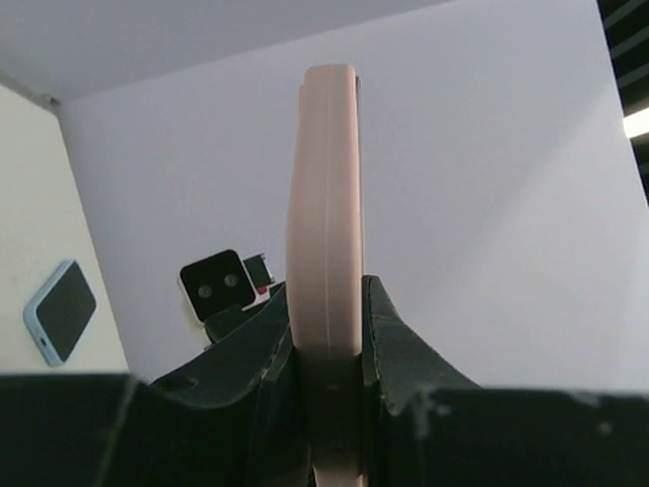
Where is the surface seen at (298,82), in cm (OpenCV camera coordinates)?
(-4.3, -26.6, 86.6)

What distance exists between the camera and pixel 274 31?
2.642 feet

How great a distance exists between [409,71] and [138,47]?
431 mm

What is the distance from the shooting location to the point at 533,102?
2.968ft

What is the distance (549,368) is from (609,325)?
0.449ft

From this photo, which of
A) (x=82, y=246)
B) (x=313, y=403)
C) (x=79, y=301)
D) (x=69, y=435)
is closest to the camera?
(x=69, y=435)

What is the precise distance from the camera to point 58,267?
26.05 inches

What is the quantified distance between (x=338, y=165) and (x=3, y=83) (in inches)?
28.24

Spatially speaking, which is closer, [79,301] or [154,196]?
[79,301]

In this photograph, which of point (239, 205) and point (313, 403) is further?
point (239, 205)

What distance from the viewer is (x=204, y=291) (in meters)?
0.348

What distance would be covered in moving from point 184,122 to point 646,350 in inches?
34.89

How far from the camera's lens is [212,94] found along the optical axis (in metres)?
0.858

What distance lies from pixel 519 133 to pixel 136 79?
2.125 ft

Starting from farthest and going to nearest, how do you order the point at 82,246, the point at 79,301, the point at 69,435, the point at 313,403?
the point at 82,246 > the point at 79,301 > the point at 313,403 > the point at 69,435

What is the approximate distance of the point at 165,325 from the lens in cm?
84.2

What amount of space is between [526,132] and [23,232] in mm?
776

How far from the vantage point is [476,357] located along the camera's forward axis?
88.1 cm

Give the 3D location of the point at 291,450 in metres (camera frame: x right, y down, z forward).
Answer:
(-0.006, 0.036, 0.093)

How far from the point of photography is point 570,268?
0.903m

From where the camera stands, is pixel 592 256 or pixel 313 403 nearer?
pixel 313 403

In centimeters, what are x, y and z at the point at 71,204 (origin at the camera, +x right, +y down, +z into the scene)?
(-35.6, -5.6, 76.0)

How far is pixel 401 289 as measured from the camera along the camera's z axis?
87.4 cm
